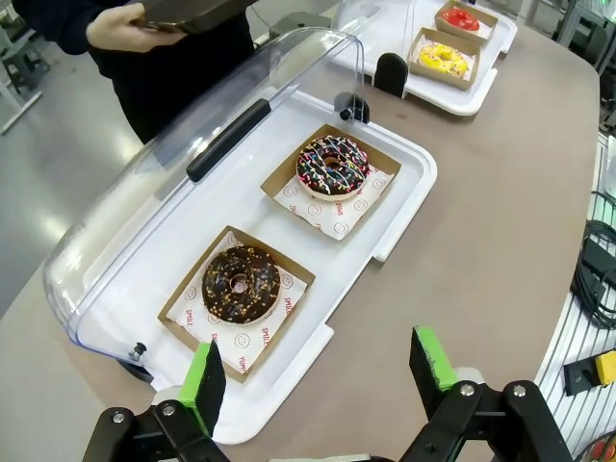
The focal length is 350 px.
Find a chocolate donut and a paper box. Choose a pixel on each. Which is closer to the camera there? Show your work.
Chocolate donut: pixel (248, 262), depth ≈ 38.7 cm
Paper box: pixel (334, 218), depth ≈ 43.0 cm
Depths: 38.7 < 43.0
Closer: chocolate donut
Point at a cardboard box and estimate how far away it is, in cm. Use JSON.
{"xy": [469, 48], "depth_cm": 58.0}
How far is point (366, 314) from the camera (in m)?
0.399
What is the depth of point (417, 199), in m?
0.431
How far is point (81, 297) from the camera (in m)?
0.242
